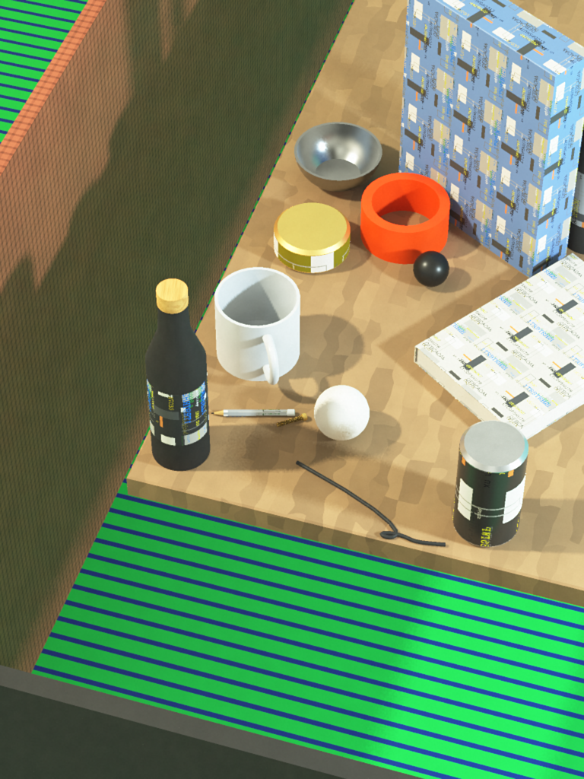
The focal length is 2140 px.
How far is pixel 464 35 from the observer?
7.302 ft

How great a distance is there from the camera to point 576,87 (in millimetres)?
2189

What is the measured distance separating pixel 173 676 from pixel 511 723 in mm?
449

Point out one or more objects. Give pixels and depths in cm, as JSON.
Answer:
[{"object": "mug", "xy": [257, 324], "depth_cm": 230.9}, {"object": "pencil", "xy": [256, 412], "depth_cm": 222.0}]

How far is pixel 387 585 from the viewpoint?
9.637 feet

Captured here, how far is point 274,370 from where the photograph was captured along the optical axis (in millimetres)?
2196

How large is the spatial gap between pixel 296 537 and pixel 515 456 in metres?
1.00

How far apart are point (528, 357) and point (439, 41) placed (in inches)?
13.67

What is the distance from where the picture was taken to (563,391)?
221.5cm

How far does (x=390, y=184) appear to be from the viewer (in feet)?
7.88

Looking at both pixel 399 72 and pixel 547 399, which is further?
pixel 399 72

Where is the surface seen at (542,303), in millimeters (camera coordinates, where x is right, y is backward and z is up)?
(270, -2302, 93)

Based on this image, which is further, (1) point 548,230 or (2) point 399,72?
(2) point 399,72

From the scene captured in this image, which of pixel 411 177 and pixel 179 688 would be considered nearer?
pixel 411 177

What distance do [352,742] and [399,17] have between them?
928 millimetres

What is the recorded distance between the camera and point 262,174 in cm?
345.8

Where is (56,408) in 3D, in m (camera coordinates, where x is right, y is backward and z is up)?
(-0.296, -2.688, -0.023)

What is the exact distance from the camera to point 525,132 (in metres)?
2.23
